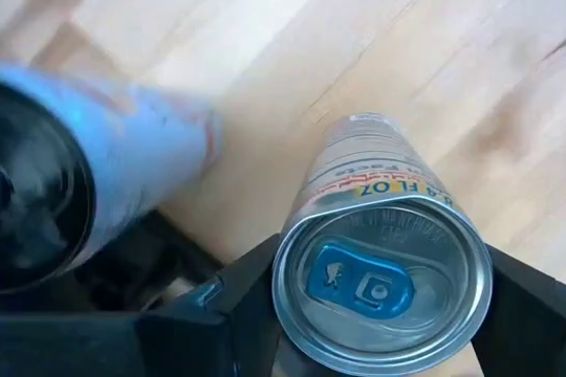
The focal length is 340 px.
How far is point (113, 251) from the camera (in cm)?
18.6
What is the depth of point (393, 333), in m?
0.09
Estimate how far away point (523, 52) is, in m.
0.24
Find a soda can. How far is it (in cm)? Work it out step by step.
Location: (382, 287)
Endpoints: (283, 327), (449, 195)
Apparent size = sqrt((449 - 283)^2 + (327 - 195)^2) = 212 px
True size: about 5.1 cm
Depth = focal length * true size / apparent size = 340 * 5.1 / 212 = 8.2 cm
